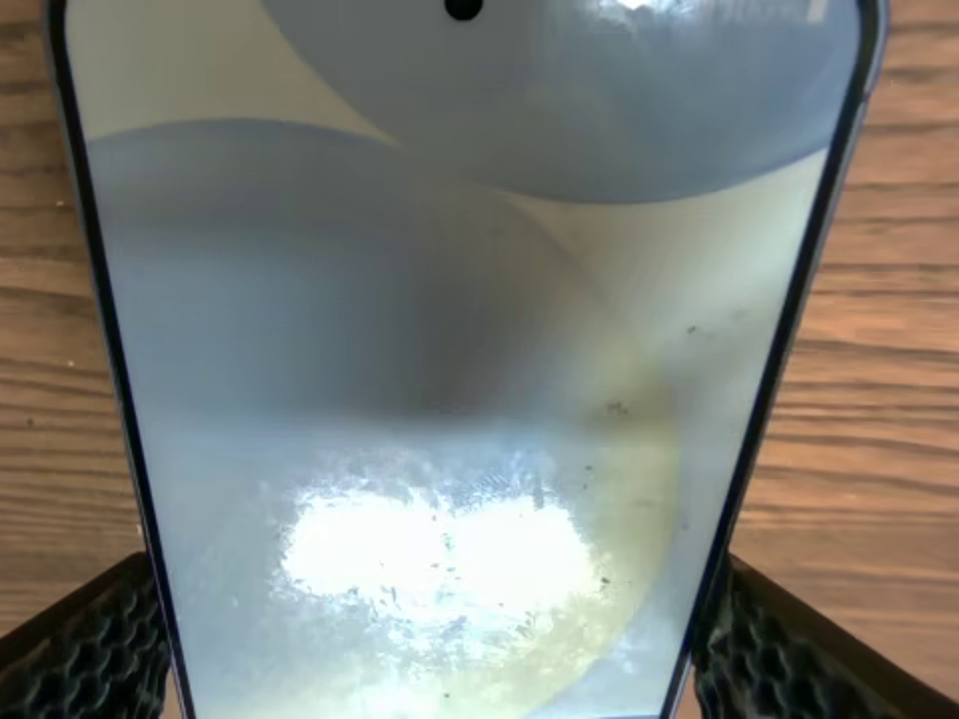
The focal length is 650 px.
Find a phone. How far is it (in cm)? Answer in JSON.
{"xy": [458, 210], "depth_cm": 6.4}
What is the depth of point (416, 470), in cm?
7.7
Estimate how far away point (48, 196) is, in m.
0.102
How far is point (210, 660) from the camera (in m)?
0.091
